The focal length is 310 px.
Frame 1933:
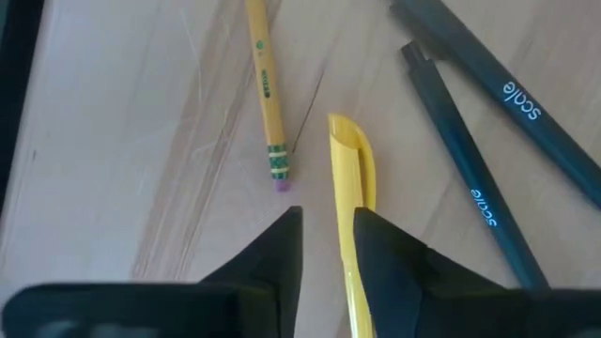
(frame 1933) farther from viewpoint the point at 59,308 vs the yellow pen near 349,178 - the yellow pen near 349,178
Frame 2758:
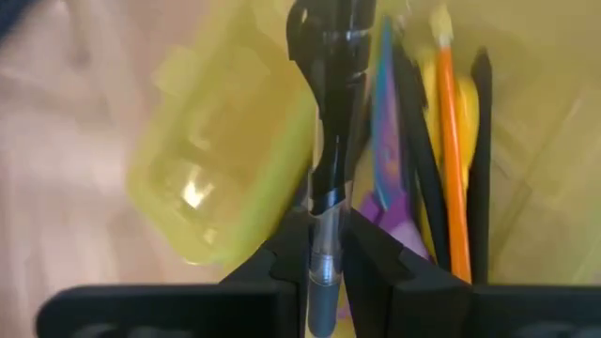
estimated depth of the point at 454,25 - 17.6 cm
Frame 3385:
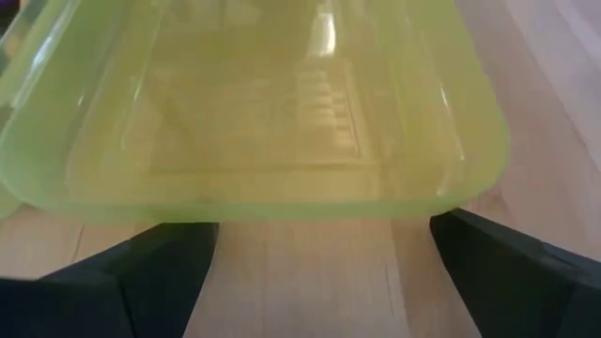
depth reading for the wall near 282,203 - 11.3 cm
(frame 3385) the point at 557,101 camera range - 14.7 cm
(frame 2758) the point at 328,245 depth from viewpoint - 8.3 cm
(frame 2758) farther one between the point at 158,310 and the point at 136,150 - the point at 136,150
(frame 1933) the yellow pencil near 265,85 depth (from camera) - 11.8 cm
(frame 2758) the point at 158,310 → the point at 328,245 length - 5.5 cm
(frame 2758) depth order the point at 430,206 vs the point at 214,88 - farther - the point at 214,88
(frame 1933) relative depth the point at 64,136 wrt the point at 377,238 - 5.1 cm
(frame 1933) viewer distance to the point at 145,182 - 13.1 cm
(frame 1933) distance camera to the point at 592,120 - 11.7 cm
